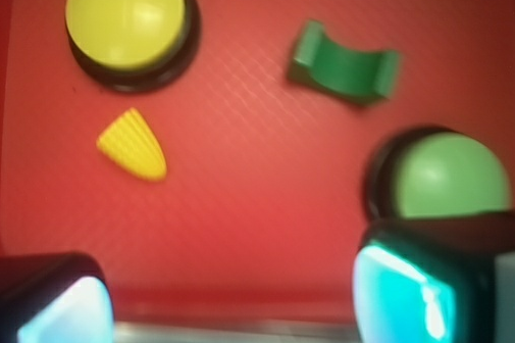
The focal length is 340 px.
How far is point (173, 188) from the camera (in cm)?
21.2
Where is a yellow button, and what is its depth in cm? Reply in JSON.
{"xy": [127, 10], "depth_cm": 18.8}
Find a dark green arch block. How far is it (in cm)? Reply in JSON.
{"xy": [346, 72], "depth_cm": 20.7}
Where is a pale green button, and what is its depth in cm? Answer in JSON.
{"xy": [451, 178], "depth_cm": 18.0}
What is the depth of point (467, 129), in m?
0.222
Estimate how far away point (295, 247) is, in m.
0.210
